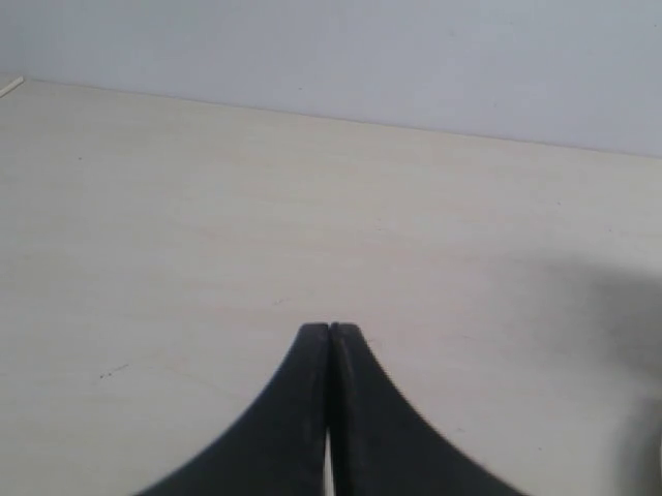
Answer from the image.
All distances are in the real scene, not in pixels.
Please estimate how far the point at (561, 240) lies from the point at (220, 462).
About 48.8cm apart.
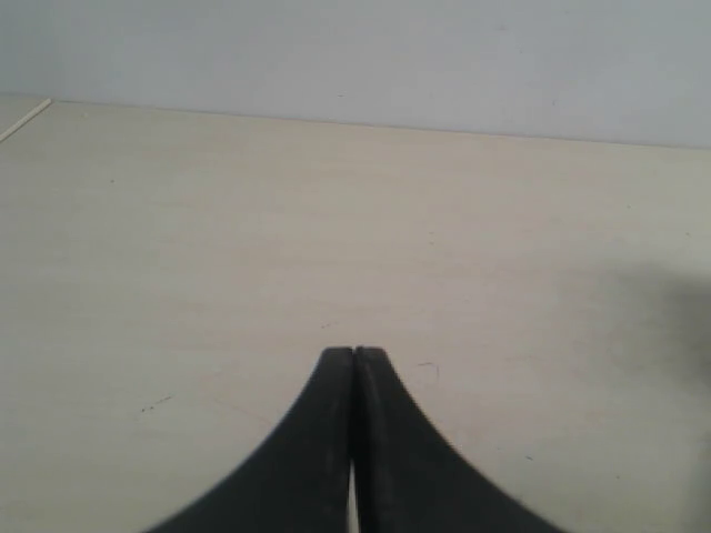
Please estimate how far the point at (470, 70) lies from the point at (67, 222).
About 43.2cm apart.
